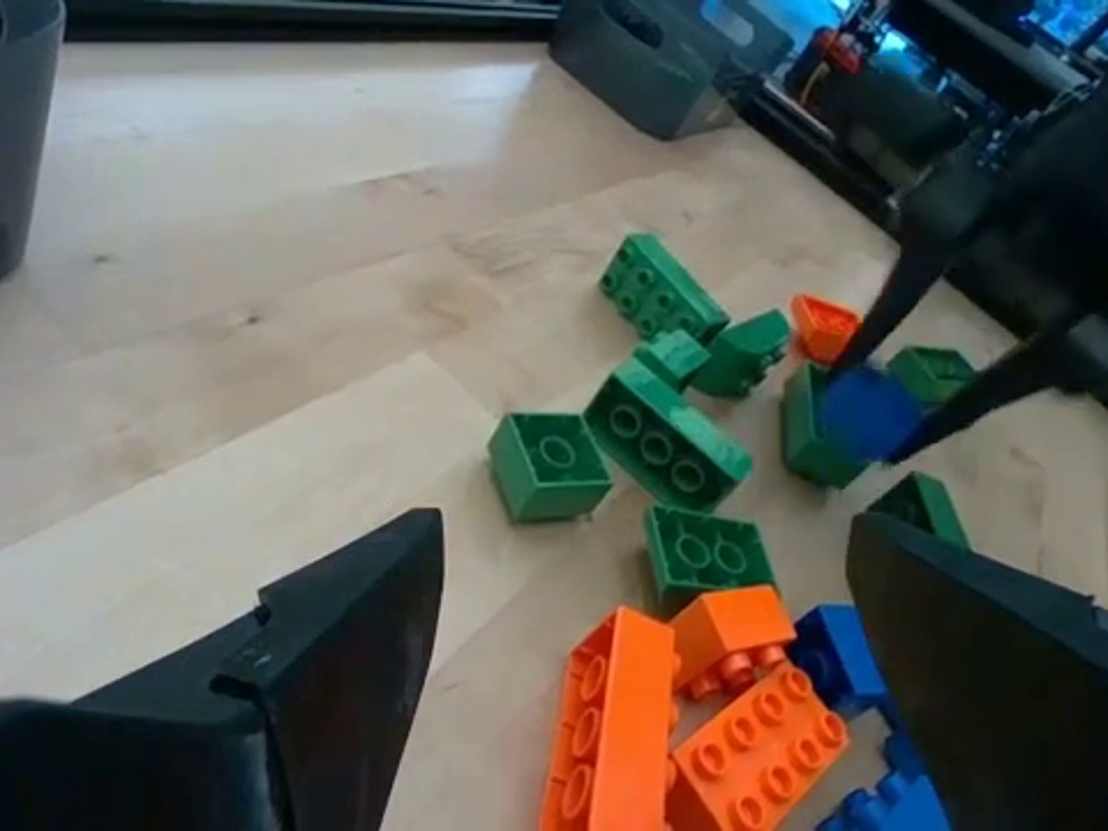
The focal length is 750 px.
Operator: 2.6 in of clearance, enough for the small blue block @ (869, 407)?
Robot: yes
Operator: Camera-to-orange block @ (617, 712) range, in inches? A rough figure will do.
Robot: 8 in
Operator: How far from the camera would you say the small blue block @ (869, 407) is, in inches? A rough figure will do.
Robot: 11 in
